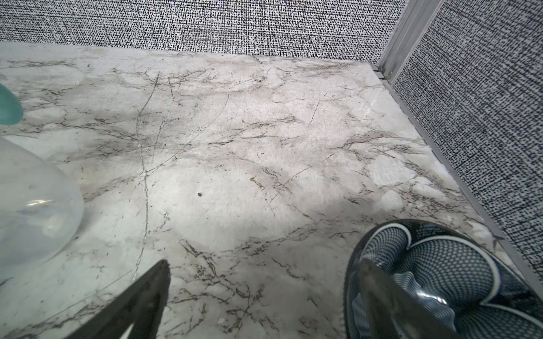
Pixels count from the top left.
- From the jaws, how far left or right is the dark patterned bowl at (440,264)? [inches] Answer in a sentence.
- Measured left/right from the fingertips, the dark patterned bowl at (440,264) sits 4.7 inches to the right.
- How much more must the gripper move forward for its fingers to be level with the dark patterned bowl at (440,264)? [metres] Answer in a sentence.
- Only counting the approach direction, the dark patterned bowl at (440,264) is forward of the fingertip plane by 0.026 metres.
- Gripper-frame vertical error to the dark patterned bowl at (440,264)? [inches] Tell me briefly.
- The gripper should go 1.1 inches down.
